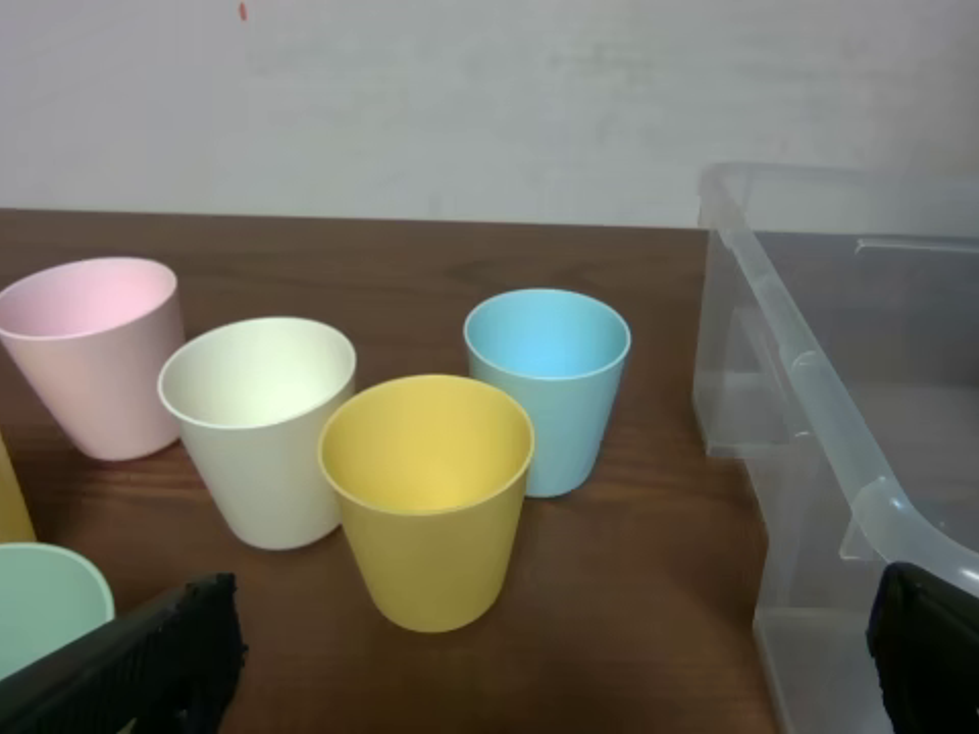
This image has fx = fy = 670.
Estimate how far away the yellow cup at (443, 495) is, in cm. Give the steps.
Actual span ~ 9.9 cm
Endpoints: (404, 381), (483, 610)
Apparent span = sqrt((483 - 404)**2 + (610 - 381)**2) = 242 px
Depth = focal length * actual span / apparent span = 670 * 9.9 / 242 = 27.4 cm
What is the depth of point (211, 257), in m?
0.53
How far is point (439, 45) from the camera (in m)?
0.52
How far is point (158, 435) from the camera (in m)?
0.34
